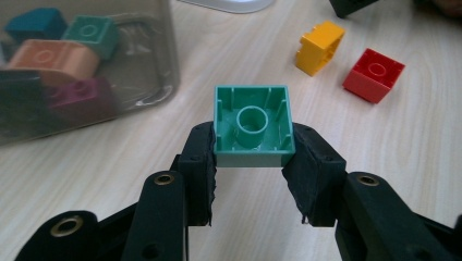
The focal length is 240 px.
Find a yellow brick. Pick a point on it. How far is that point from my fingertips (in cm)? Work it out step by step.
Where the fingertips would meet: pixel (250, 146), depth ≈ 11.4 cm
Yellow brick: pixel (318, 46), depth ≈ 18.3 cm
Forward = object depth - fingertip depth = 18.3 - 11.4 = 6.9 cm
Right of the fingertips ≈ 5.9 cm
Down from the fingertips ≈ -7.3 cm
Straight-line distance = sqrt(forward^2 + right^2 + down^2) = sqrt(6.9^2 + 5.9^2 + (-7.3)^2) = 11.6 cm
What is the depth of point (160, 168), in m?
0.167
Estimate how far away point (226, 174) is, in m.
0.165
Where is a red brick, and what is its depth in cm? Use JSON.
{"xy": [375, 73], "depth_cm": 19.4}
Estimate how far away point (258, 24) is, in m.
0.243
